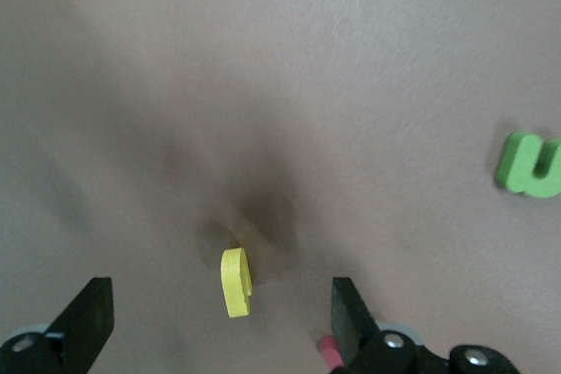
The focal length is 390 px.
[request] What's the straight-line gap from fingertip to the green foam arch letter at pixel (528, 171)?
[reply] 13.2 centimeters
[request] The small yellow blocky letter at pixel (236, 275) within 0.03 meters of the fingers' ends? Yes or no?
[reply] yes
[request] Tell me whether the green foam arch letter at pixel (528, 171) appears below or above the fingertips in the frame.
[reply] above
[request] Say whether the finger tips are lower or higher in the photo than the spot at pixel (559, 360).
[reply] higher
